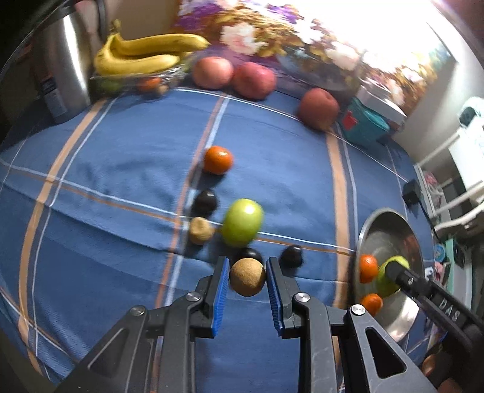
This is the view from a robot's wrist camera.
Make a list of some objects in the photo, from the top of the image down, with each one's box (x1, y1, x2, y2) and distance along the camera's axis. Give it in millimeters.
- red apple: [192, 57, 234, 89], 247 mm
- clear plastic container: [90, 58, 192, 99], 228 mm
- red apple: [232, 62, 276, 100], 257 mm
- red apple: [298, 88, 339, 131], 265 mm
- teal container: [338, 98, 390, 148], 288 mm
- black olive: [191, 189, 218, 218], 190 mm
- green apple: [221, 199, 264, 247], 172 mm
- black olive: [279, 245, 303, 268], 190 mm
- black olive: [235, 247, 263, 265], 177 mm

